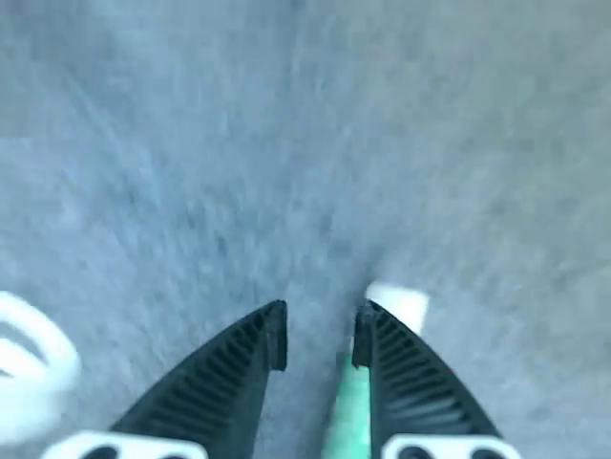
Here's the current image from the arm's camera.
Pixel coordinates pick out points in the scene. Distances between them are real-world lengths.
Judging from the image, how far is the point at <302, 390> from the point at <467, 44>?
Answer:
approx. 14.7cm
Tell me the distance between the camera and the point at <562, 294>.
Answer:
approx. 16.1cm
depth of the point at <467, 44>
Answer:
approx. 17.1cm
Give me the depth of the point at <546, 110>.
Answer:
approx. 16.9cm
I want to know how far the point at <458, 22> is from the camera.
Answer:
approx. 17.2cm
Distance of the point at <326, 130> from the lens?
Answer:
approx. 16.6cm
